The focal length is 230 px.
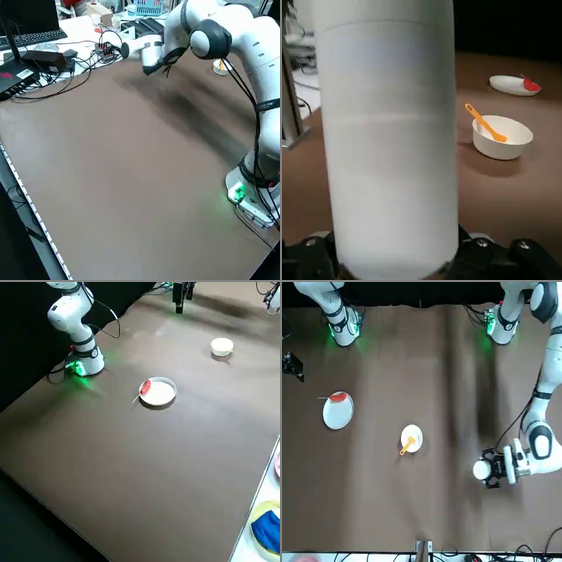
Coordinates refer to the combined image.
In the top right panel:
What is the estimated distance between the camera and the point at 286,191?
327 mm

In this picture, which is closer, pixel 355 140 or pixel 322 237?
pixel 355 140

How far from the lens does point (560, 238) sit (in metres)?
0.30

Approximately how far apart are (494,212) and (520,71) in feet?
3.21

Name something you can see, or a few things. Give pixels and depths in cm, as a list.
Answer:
- oil pot (390,140): 8.2 cm

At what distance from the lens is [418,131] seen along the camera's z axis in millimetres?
84

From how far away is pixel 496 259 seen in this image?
9.2 centimetres

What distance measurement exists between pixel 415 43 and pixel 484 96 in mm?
719

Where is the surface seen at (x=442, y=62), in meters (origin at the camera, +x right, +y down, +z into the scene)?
(0.008, -0.030, 0.087)

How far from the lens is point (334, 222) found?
10.0 cm

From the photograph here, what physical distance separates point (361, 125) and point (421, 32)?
0.128ft

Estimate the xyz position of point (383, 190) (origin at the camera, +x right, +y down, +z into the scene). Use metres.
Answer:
(-0.015, 0.019, 0.084)

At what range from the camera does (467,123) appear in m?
0.57

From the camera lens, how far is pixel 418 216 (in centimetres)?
8.8

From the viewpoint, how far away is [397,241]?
87 mm

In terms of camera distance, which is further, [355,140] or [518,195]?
[518,195]

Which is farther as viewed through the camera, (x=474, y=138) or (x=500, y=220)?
(x=474, y=138)

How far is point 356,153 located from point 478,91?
2.505ft
